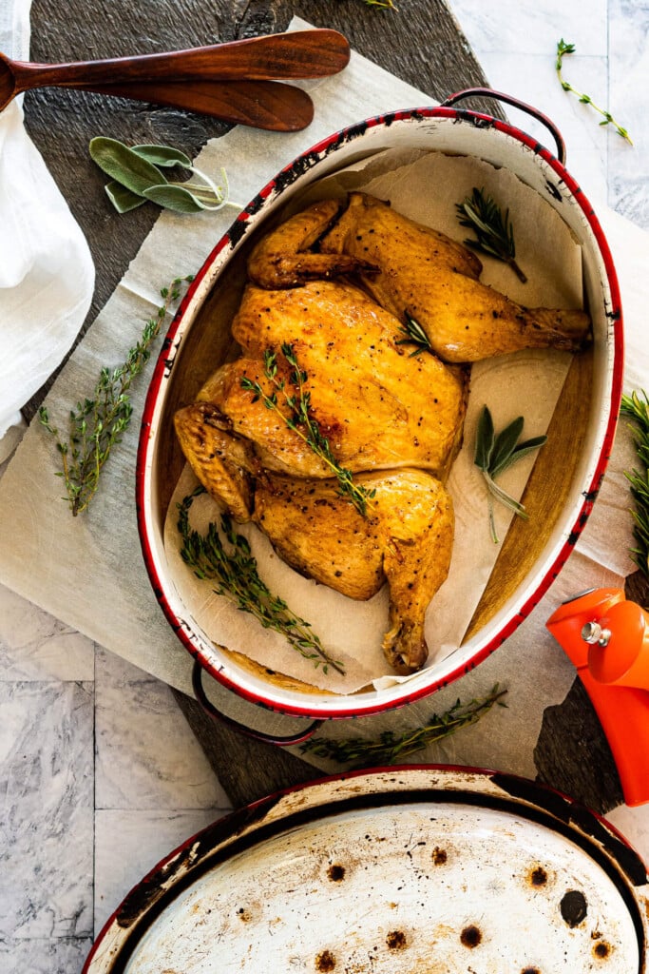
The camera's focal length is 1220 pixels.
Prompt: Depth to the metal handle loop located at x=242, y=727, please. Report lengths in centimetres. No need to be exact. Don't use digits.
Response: Seventy-eight centimetres.

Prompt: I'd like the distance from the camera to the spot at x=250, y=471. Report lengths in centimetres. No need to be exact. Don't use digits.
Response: Seventy-six centimetres.

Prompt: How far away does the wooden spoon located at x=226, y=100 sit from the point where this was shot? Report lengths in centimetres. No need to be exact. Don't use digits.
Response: Seventy-nine centimetres.

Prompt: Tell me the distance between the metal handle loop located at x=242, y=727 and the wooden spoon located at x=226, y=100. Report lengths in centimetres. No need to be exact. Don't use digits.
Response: Forty centimetres.

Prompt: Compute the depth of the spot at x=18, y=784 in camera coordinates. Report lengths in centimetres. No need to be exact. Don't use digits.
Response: Eighty-four centimetres.

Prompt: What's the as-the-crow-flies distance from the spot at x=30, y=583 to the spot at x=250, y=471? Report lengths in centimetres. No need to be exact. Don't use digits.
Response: Eighteen centimetres.

